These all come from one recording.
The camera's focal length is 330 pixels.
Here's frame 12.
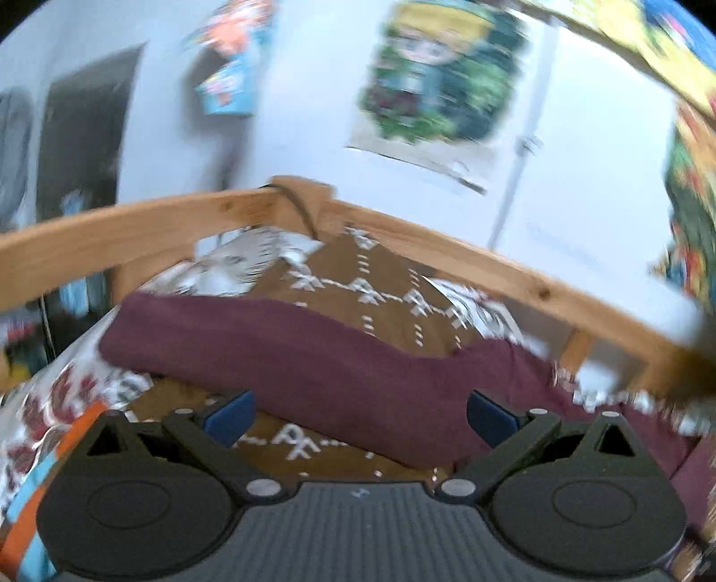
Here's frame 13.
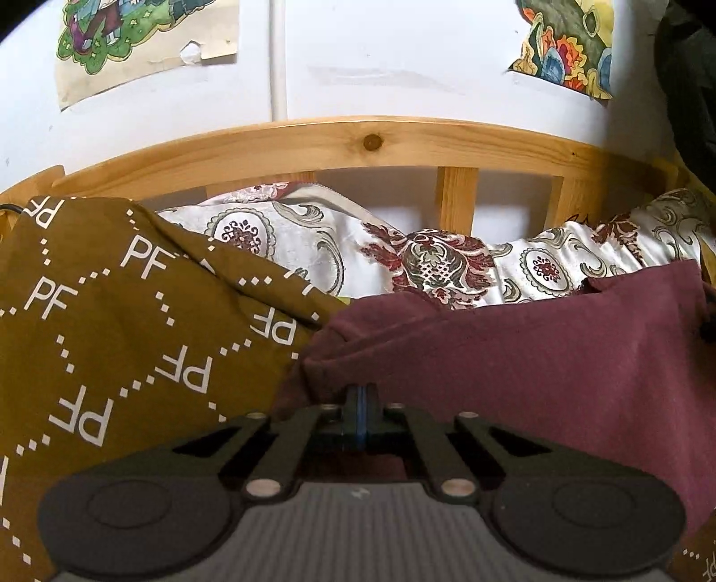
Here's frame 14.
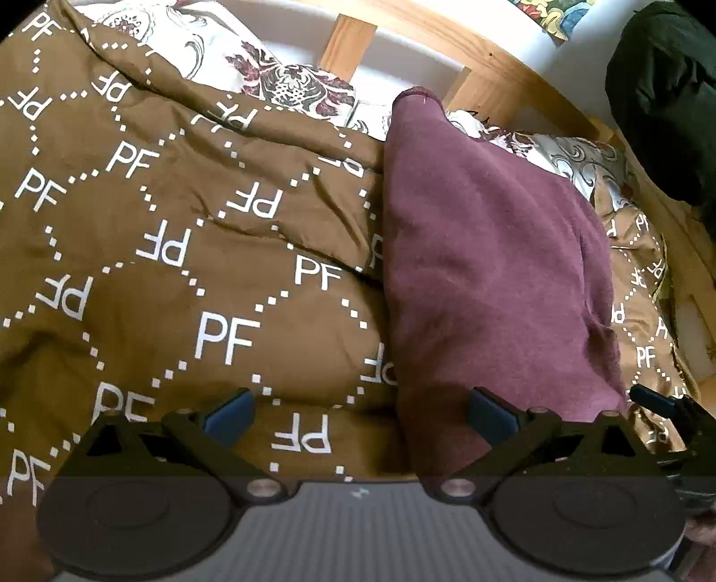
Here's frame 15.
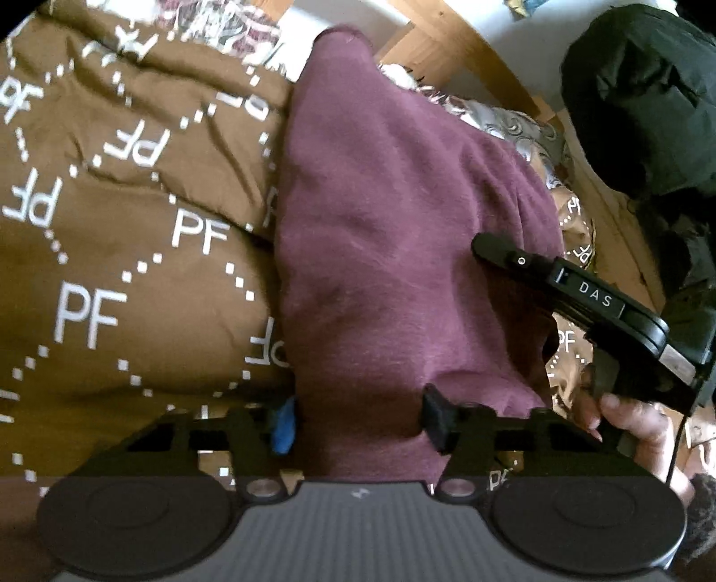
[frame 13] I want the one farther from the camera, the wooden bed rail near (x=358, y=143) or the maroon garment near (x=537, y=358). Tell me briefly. The wooden bed rail, I'd say.
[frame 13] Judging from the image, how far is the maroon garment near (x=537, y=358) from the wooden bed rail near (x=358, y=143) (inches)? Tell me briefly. Approximately 10.4 inches.
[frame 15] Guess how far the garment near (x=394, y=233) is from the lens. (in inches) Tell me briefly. About 6.1 inches from the camera.
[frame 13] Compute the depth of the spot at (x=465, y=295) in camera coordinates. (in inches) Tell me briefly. About 12.6 inches.
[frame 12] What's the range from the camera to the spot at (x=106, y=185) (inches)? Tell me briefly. Around 31.3 inches.
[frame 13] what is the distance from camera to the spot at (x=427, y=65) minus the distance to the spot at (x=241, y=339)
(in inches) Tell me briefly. The spot at (x=427, y=65) sits 4.8 inches further back.
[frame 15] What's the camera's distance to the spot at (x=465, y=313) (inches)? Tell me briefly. It's about 7.0 inches away.
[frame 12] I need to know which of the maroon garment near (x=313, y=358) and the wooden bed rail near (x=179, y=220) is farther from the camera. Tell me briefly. The wooden bed rail is farther.
